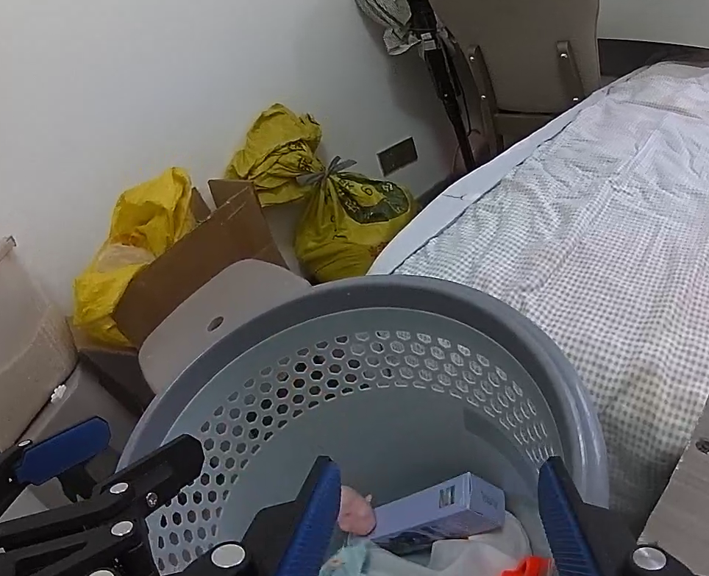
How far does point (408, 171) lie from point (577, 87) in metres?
0.75

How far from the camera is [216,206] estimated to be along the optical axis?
1.19m

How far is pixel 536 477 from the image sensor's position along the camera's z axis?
23.7 centimetres

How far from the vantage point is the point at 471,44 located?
3.600 ft

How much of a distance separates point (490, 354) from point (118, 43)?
1.18 meters

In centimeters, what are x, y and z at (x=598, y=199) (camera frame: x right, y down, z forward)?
(28.1, -11.5, 47.5)

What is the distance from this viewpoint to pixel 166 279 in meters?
0.84

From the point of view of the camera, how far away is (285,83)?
123.8 cm

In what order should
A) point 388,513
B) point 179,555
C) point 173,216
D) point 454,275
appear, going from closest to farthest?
point 179,555 < point 388,513 < point 454,275 < point 173,216

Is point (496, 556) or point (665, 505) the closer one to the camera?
point (665, 505)

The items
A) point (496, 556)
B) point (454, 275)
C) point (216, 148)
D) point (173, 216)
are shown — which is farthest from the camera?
point (216, 148)

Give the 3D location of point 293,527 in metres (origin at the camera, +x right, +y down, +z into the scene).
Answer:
(-0.015, 0.050, 0.087)

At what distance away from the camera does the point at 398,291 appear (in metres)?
0.27

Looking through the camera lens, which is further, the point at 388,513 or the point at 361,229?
the point at 361,229

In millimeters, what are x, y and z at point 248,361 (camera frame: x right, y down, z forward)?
(-73, 48, 300)

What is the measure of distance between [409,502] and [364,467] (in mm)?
48

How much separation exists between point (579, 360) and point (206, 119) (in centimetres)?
111.9

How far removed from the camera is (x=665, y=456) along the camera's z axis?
0.813 ft

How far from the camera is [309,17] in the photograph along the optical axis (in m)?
1.21

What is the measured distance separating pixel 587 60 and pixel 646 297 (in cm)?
84.4

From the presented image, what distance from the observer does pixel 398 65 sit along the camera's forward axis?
144.6 centimetres

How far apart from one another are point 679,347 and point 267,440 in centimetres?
33.3

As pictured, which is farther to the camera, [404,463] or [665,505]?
[404,463]
